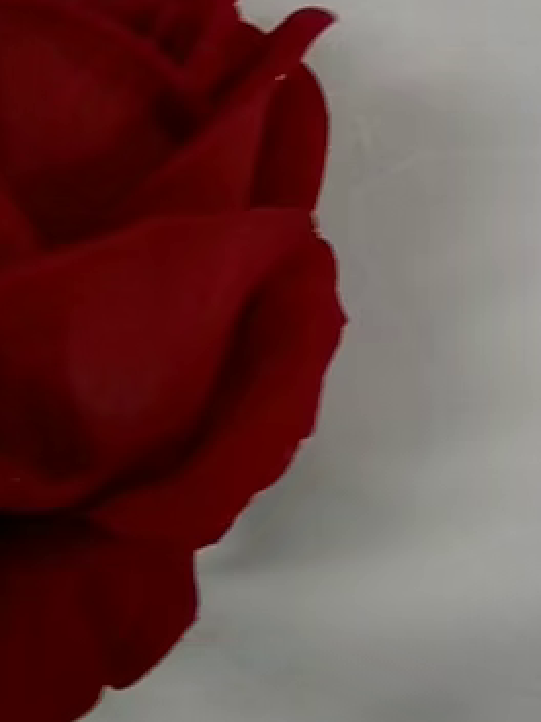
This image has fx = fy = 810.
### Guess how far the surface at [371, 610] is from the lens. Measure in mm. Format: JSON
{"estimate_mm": 144}

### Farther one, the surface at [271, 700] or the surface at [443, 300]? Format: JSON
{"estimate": "surface at [271, 700]"}

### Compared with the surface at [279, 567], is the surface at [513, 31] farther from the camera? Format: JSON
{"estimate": false}

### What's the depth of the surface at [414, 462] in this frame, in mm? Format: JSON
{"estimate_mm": 136}

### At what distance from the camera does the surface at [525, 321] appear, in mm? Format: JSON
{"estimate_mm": 127}

